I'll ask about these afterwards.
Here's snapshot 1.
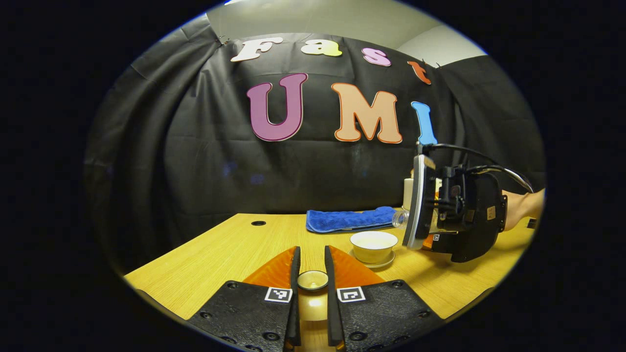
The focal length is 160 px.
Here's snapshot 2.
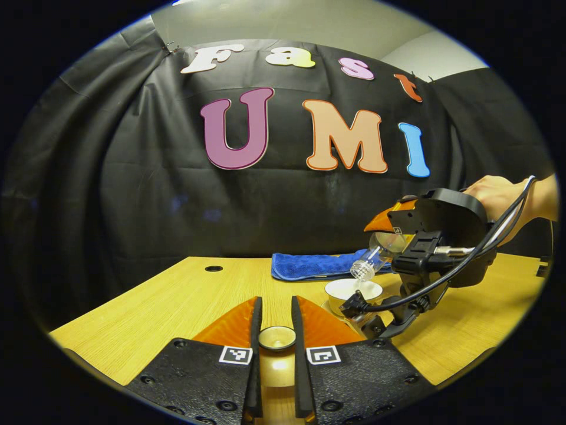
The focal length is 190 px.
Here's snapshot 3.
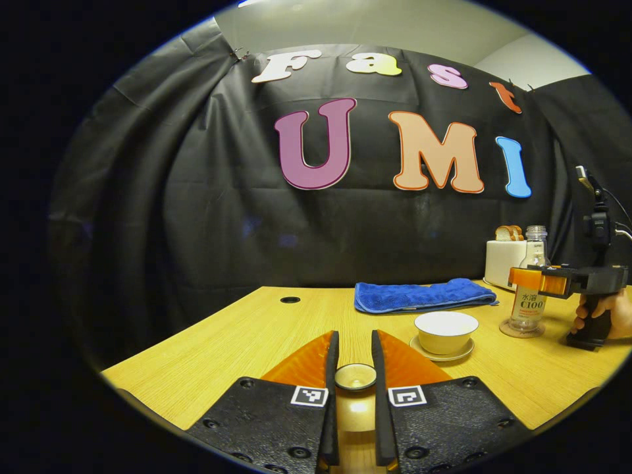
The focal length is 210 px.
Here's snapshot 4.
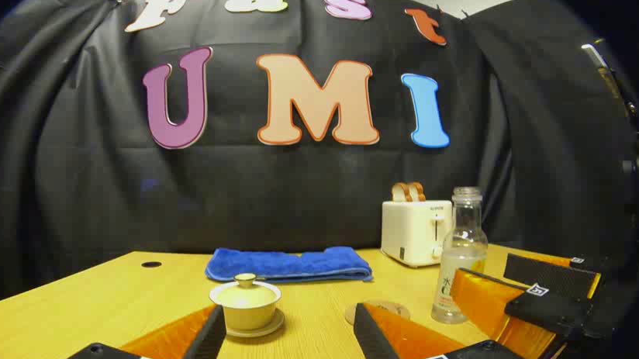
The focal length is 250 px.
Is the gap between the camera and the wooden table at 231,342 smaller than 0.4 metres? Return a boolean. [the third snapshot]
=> true
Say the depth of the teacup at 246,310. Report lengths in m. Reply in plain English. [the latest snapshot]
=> Maybe 0.216 metres.
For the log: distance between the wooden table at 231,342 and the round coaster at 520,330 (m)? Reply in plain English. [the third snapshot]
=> 0.471 metres
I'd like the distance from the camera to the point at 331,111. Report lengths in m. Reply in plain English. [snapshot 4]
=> Approximately 0.670 metres.
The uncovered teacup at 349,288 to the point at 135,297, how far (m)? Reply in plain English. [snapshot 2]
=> Roughly 0.394 metres.
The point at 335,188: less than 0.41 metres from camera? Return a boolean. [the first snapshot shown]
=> false
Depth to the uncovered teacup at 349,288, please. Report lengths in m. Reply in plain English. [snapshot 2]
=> Maybe 0.257 metres.
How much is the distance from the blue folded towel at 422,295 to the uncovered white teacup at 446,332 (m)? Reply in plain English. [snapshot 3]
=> 0.208 metres or so.
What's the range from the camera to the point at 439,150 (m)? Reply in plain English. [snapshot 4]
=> It's roughly 0.736 metres from the lens.
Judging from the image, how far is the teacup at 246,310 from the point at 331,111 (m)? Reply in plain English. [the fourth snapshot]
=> That's roughly 0.597 metres.
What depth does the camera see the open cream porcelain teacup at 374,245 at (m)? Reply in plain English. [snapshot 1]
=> 0.220 metres, roughly.
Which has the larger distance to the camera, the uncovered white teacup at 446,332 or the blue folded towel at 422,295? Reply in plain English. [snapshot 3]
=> The more distant is the blue folded towel.
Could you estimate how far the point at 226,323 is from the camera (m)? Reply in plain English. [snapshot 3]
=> Somewhere near 0.360 metres.
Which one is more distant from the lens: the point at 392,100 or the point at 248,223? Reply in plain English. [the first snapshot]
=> It's the point at 392,100.
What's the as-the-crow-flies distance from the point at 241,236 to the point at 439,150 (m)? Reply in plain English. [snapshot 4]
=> Roughly 0.677 metres in a straight line.
